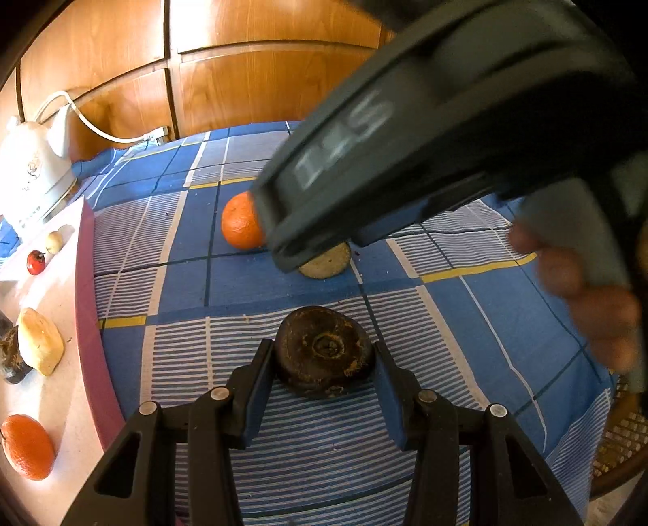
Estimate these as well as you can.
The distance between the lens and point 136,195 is 206 mm.
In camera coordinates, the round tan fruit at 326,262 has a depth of 145 mm.
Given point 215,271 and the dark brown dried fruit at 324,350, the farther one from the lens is point 215,271.
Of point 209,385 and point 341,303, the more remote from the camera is point 341,303.
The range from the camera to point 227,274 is 152 mm.
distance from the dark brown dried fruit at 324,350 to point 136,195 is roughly 263 mm
